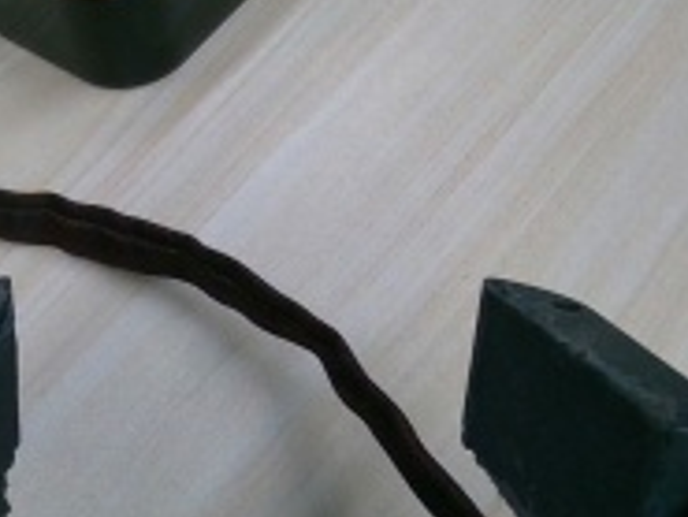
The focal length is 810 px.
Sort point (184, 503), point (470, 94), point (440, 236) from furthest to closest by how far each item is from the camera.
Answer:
point (470, 94)
point (440, 236)
point (184, 503)

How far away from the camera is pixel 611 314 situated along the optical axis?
0.585ft

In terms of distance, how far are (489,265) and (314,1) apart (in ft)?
0.29

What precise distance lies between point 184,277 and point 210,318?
0.035ft

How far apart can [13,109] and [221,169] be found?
2.29 inches

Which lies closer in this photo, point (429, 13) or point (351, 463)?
point (351, 463)

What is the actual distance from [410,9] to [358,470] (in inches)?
4.90

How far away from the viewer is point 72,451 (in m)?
0.15

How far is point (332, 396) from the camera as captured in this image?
16.4 cm

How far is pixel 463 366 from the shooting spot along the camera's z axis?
0.17 m

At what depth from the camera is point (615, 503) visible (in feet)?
0.26

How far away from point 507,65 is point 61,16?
0.359ft

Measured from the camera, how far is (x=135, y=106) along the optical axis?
19.9 centimetres

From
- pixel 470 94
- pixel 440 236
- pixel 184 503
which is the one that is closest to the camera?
pixel 184 503

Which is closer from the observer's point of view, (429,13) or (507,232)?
(507,232)

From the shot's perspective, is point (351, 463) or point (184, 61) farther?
point (184, 61)

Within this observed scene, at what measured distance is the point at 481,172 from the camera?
0.20 metres

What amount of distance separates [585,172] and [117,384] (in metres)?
0.12

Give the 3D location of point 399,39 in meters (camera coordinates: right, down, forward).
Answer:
(0.013, -0.056, 0.215)

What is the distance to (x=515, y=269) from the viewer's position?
18.2cm

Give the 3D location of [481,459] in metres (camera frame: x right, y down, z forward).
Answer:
(0.016, 0.025, 0.103)

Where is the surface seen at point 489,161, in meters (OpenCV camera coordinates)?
(0.032, -0.022, 0.197)

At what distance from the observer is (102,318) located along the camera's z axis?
0.17 m
